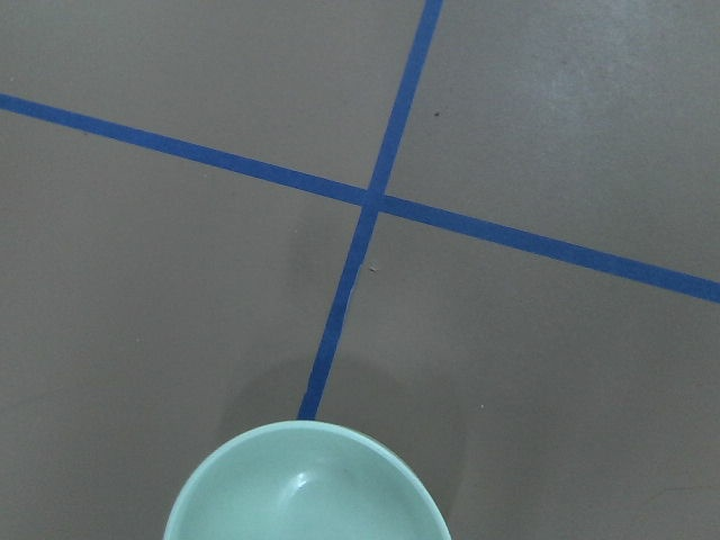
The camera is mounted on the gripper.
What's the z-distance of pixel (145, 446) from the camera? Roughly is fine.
12 inches from the camera.
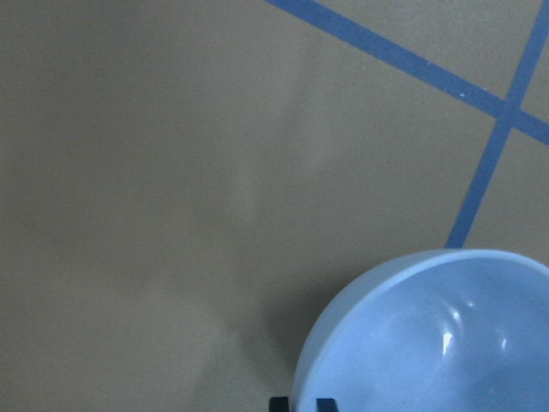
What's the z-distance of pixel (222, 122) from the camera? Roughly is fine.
7 inches from the camera.
